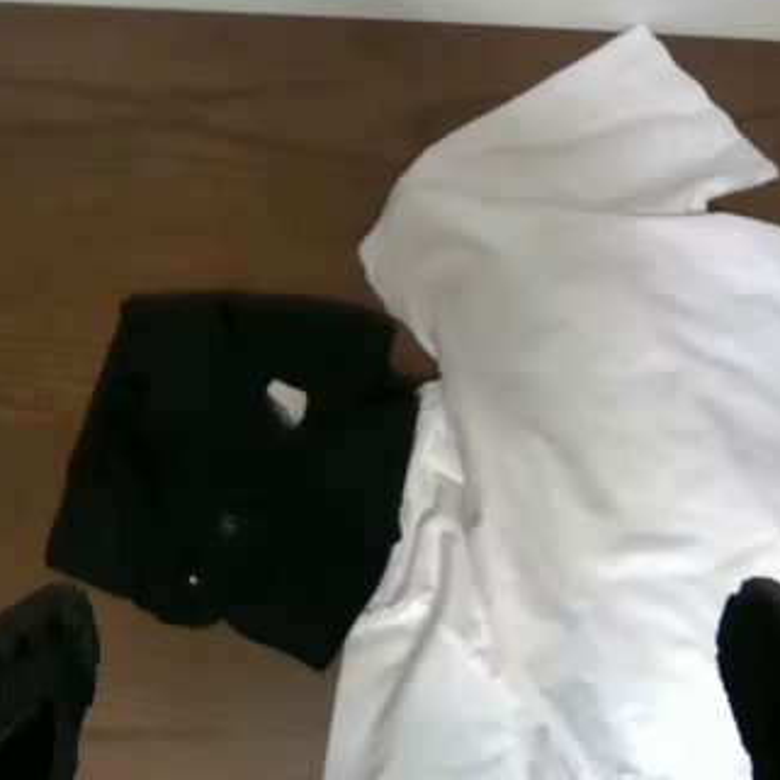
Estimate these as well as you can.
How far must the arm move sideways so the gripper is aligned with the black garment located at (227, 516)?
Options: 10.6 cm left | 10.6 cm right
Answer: 10.6 cm left
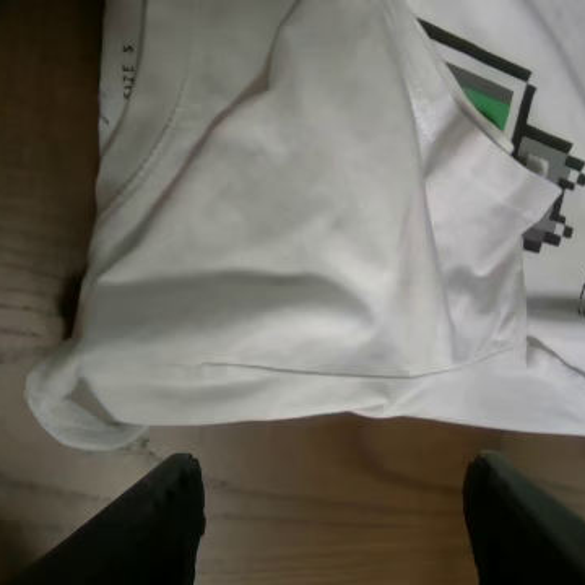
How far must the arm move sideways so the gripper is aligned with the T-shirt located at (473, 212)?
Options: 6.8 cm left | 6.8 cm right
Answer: 6.8 cm right
